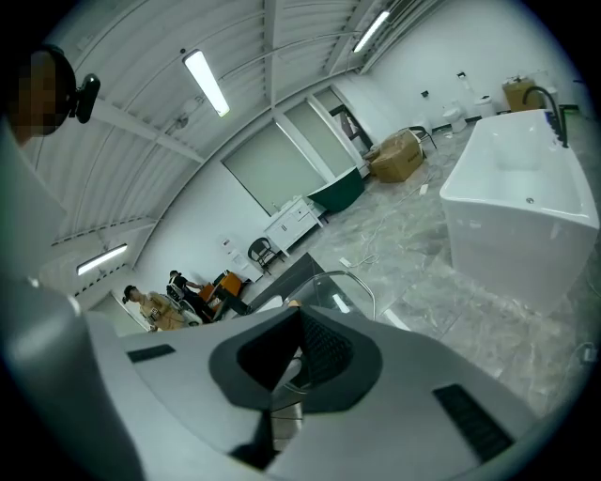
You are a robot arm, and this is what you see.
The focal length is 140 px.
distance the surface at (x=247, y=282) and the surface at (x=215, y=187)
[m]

2.45 m

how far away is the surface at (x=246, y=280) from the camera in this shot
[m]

3.42 m

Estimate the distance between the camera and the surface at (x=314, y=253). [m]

2.33 m

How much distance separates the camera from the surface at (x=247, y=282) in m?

3.43 m

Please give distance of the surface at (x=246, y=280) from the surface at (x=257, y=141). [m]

3.41 m

